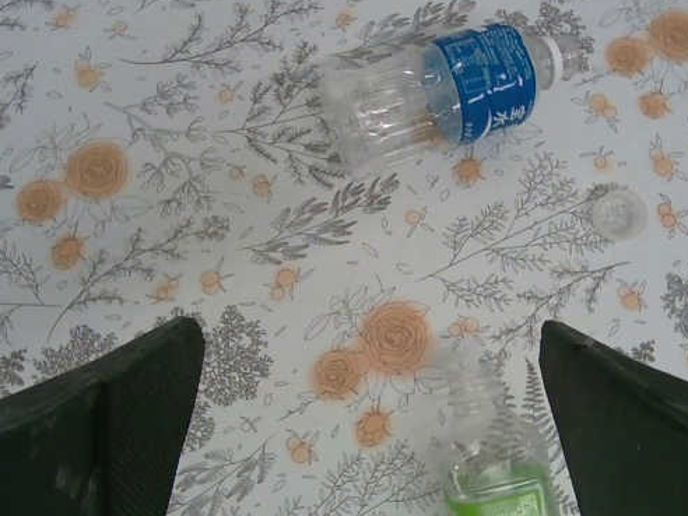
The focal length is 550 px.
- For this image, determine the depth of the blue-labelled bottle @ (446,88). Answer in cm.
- 31.5 cm
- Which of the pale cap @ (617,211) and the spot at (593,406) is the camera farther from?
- the pale cap @ (617,211)
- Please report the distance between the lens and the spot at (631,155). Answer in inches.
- 14.2 in
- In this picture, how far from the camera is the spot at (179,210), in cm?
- 35.7 cm
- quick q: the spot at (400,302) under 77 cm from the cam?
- yes
